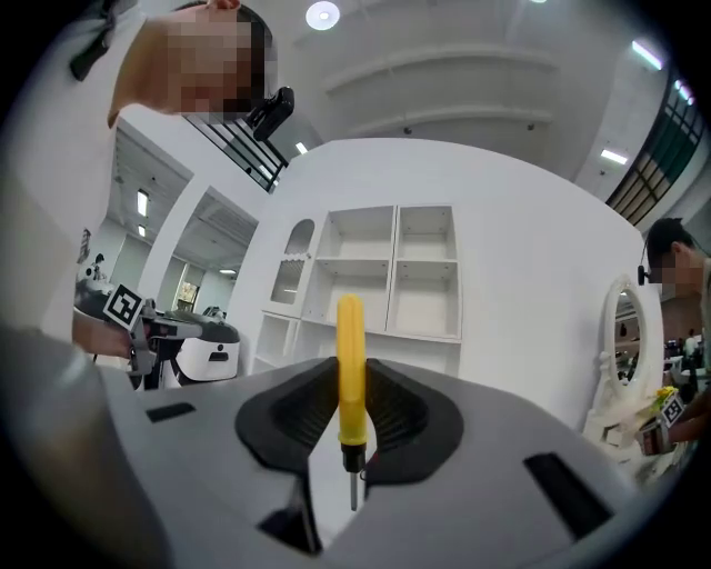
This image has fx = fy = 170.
Query: How far are point 366,178 and point 301,176 from each other? Report lengths in inches. Return JSON.
Result: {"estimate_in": 42.3}
Query: At which pixel can you see a screwdriver, and how far away, in inches? Return JSON.
Result: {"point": [350, 356], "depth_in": 4.2}
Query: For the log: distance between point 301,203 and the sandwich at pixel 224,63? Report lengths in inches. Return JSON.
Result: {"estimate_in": null}
